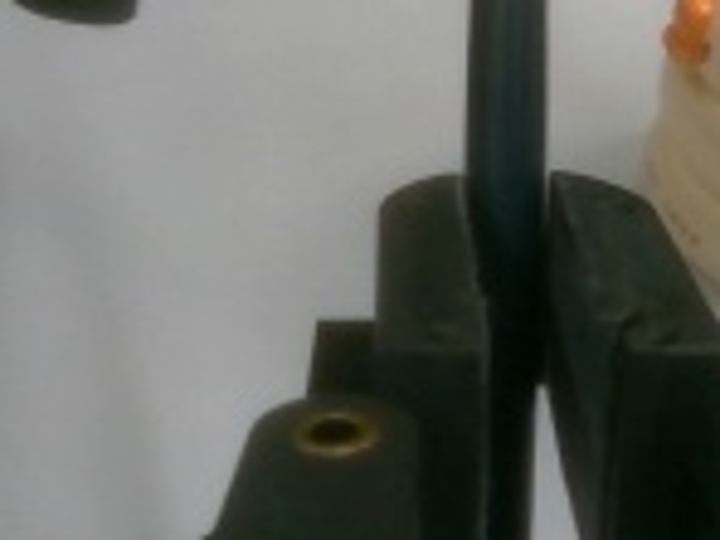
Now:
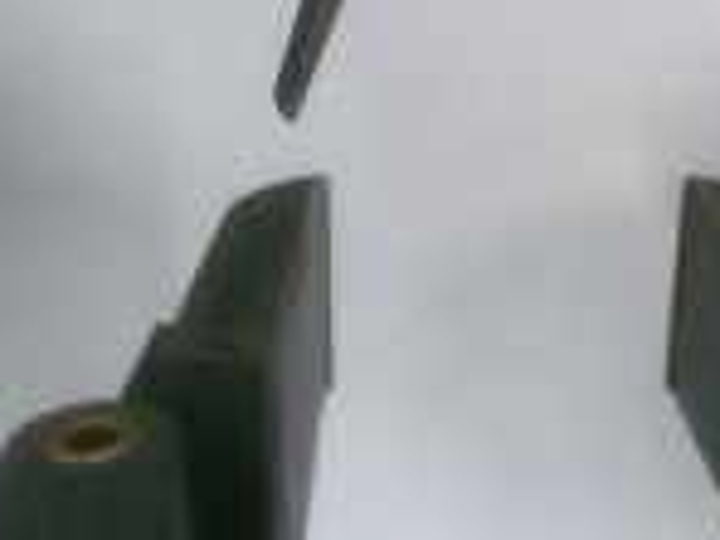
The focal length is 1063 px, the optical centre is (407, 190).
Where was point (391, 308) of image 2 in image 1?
[276, 265]
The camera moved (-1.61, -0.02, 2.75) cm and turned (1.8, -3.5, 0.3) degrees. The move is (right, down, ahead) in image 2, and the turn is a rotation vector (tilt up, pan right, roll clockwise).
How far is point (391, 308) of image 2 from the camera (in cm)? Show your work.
Match in image 1: (276, 265)
Lens distortion: small
Without the rotation = (276, 265) rotated by (-1.8, 3.5, -0.3) degrees = (342, 299)
Disparity in x = 342 - 391 = -49 px
Pixels from centre = 342 - 407 = -65 px
Depth = (focal length * move right - pixels from centre * move ahead) / disparity = (1063 * (-1.61) - (-65) * 2.75) / (-49) = (-1711.43 - (-178.75)) / (-49) = -1532.68 / (-49) = 31.3 cm
